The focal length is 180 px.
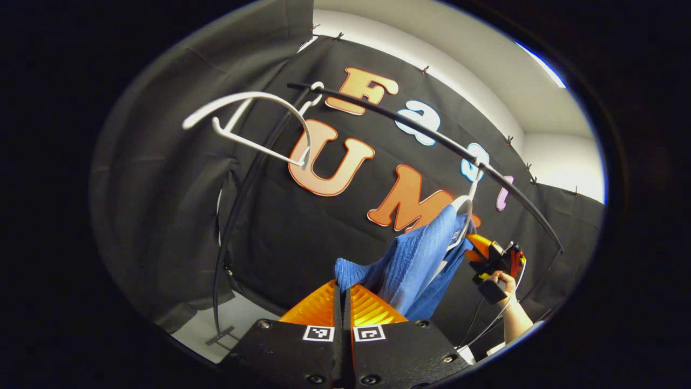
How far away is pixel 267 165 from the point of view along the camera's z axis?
2.396ft

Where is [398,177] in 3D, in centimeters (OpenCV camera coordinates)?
(23.4, -9.7, 71.4)

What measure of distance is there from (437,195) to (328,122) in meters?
0.628

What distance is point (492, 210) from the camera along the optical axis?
754mm

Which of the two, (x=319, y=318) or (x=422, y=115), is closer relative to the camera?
(x=319, y=318)

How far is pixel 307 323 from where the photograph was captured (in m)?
0.073

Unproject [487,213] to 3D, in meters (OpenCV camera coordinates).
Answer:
(0.851, 0.106, 0.762)

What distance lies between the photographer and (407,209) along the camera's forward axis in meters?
0.738

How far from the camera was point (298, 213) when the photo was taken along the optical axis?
756 mm

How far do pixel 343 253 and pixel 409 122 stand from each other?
69.5 cm

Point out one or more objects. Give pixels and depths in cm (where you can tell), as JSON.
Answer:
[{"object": "white hanger", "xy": [472, 190]}, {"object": "black rail", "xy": [432, 135], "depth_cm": 24.4}, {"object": "blue ribbed garment", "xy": [415, 259]}, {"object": "pale floor", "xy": [237, 319]}]

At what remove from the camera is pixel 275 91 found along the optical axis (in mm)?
669

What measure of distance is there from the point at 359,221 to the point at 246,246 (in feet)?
2.048

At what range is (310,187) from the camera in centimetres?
72.5

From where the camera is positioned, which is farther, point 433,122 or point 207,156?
point 433,122

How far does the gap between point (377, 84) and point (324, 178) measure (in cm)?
61.8

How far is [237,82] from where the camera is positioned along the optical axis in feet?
1.431
